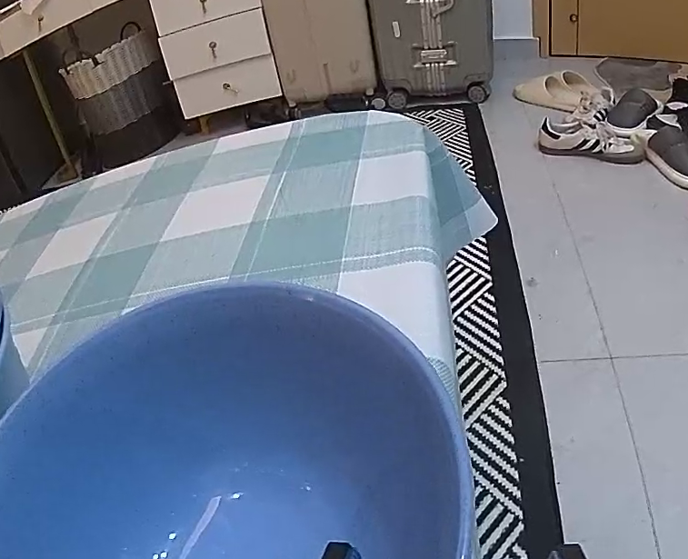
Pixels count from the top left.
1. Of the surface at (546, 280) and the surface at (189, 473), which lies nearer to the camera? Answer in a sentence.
The surface at (189, 473) is closer.
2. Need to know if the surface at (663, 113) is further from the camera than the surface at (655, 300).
yes
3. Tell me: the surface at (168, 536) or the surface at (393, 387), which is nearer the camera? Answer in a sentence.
Pretty sure it's the surface at (393, 387).
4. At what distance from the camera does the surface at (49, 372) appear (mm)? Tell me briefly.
Close to 205 millimeters.
